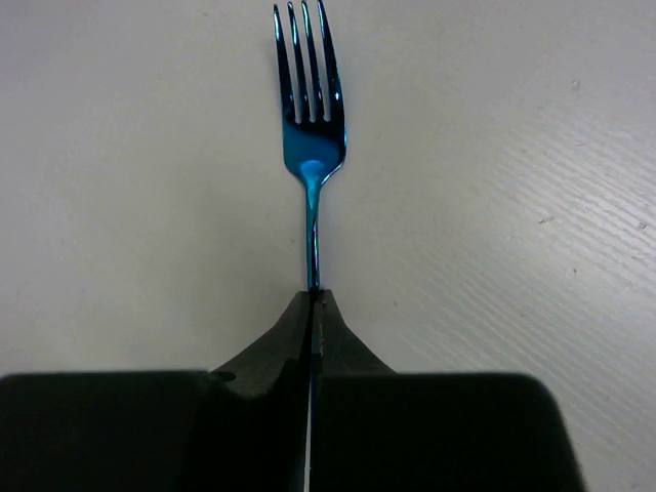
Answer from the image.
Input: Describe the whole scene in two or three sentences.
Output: A shiny blue fork with four tines points away from the camera on an off-white surface. The dark jaws of a gripper come in from the bottom of the picture and meet at the fork's handle. The surface has a few small marks, and light glints off it on the right.
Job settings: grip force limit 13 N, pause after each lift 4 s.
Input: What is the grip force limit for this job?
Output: 13 N
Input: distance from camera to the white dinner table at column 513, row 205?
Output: Around 13.5 cm.
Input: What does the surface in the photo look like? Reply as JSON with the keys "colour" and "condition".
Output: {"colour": "off-white", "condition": "flat, with small marks and specks"}
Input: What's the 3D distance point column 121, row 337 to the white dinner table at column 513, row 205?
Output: 16.1 cm
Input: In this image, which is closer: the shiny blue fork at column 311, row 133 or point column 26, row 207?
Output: The shiny blue fork at column 311, row 133 is closer.
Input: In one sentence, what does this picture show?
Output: A robot's dark gripper is at the handle of a shiny blue metallic fork on a pale, flat surface.
